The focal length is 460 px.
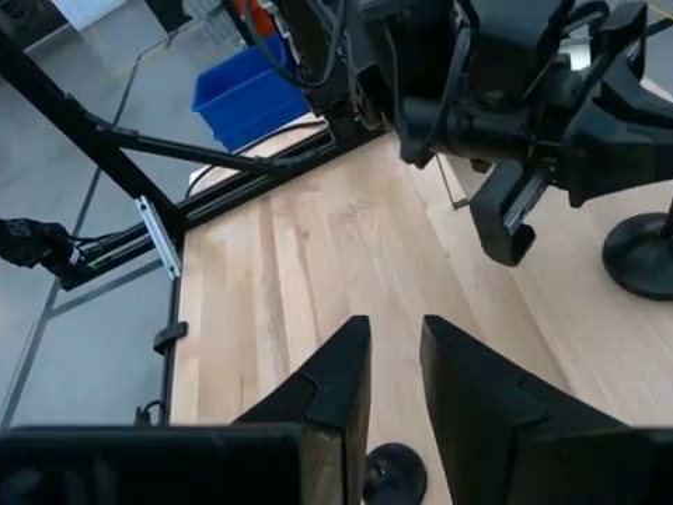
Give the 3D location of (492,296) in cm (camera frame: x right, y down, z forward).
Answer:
(17.9, 5.1, 51.3)

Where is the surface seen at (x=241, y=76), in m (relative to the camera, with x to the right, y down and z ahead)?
(-0.562, -1.048, 2.718)

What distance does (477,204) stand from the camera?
234 millimetres

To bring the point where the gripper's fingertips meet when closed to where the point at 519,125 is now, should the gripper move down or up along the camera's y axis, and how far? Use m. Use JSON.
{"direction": "up", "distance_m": 0.093}

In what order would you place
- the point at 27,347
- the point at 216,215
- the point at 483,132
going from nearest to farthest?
the point at 483,132
the point at 216,215
the point at 27,347

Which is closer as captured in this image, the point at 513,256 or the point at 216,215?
the point at 513,256

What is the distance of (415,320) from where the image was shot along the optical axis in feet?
1.77

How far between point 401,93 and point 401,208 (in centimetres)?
36.7

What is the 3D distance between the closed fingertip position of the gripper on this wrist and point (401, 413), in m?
0.40

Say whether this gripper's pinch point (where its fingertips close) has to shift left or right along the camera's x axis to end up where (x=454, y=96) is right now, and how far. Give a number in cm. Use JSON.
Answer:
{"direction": "right", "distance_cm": 6.0}

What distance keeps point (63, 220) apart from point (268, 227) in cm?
308.3

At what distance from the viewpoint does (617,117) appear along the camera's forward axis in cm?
24.4

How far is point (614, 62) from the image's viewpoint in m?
0.25

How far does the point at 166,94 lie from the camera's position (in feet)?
13.22

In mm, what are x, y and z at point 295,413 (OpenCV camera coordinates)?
(-6, 22, 61)

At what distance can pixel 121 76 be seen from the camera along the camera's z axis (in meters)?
5.08

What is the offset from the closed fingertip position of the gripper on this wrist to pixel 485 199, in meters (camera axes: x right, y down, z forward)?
(0.063, -0.046, 0.122)

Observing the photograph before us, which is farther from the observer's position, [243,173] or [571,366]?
[243,173]

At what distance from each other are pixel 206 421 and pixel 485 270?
1.310ft

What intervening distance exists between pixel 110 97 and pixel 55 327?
3031 mm

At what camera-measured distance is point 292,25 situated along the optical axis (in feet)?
1.91

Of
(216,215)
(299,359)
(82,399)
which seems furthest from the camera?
(82,399)

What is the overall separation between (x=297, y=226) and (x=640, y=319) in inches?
20.96

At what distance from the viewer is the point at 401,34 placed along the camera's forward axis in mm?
274

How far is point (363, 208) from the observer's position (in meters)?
0.70

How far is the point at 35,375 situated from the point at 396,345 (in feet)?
8.22
